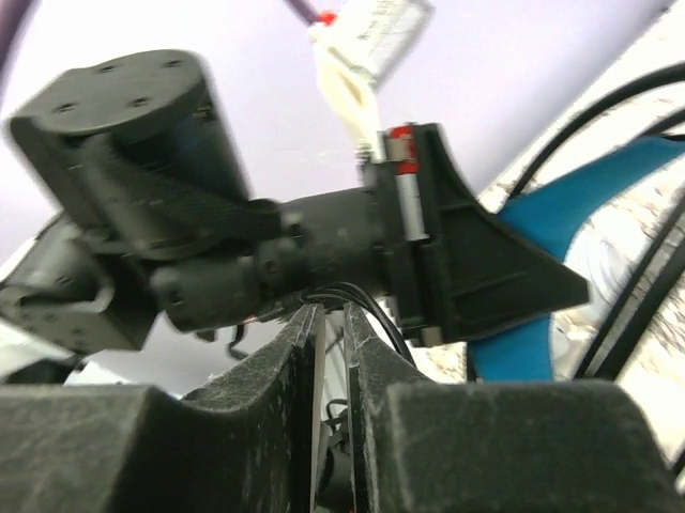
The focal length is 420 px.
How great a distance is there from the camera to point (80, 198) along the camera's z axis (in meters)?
0.157

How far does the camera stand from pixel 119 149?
5.00 inches

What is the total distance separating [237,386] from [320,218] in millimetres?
119

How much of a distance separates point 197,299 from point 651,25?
2.383 ft

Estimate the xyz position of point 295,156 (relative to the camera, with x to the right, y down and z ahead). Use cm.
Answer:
(-7.0, -14.4, 58.7)

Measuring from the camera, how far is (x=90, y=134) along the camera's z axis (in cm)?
12.3

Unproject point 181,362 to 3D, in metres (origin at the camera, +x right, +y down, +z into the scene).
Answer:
(-0.275, 0.173, 0.699)

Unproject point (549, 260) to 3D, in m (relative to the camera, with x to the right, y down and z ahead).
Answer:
(0.099, 0.000, 0.202)

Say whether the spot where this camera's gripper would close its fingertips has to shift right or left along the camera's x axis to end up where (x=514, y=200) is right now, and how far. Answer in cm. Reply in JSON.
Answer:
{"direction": "right", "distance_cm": 8.4}

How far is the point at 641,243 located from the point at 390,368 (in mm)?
437

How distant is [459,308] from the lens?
0.192 meters

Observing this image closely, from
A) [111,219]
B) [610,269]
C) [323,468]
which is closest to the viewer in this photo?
[111,219]

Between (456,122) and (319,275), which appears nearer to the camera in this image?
(319,275)

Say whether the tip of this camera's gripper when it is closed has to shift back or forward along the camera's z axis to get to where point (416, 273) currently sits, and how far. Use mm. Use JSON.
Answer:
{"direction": "forward", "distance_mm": 33}

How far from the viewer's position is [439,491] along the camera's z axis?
29mm

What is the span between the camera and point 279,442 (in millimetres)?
70

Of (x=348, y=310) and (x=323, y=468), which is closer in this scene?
(x=348, y=310)

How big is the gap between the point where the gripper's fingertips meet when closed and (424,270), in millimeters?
55

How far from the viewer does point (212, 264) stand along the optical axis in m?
0.182

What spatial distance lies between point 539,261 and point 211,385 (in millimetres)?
172

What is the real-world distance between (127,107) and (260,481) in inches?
4.61

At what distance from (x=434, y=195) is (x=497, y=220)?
3.6 centimetres

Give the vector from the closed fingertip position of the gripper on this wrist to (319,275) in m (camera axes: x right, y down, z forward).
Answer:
(-0.006, -0.013, 0.037)

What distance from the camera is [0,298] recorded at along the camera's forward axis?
0.189 metres

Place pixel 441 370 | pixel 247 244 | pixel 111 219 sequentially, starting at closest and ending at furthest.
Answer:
1. pixel 111 219
2. pixel 247 244
3. pixel 441 370

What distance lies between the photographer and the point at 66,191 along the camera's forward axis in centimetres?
15.5

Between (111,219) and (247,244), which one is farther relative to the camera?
(247,244)
